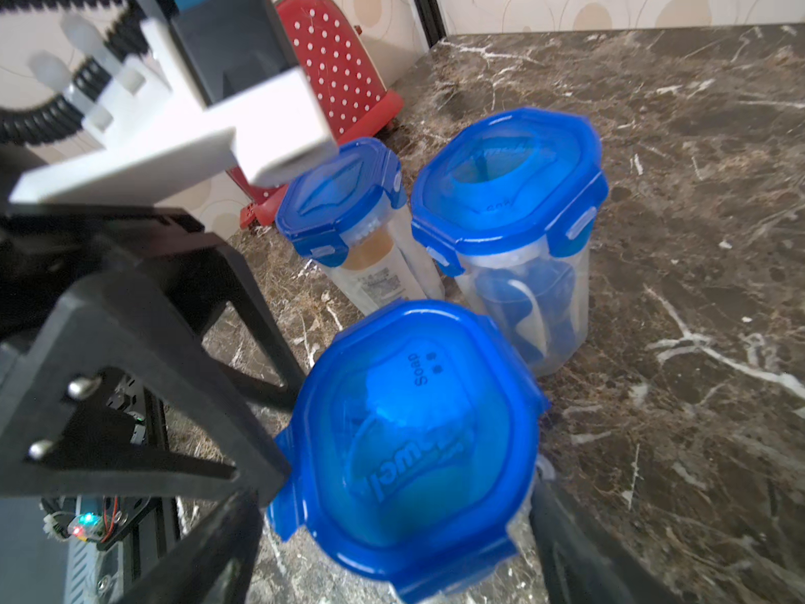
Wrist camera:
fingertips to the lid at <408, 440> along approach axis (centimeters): 1.8
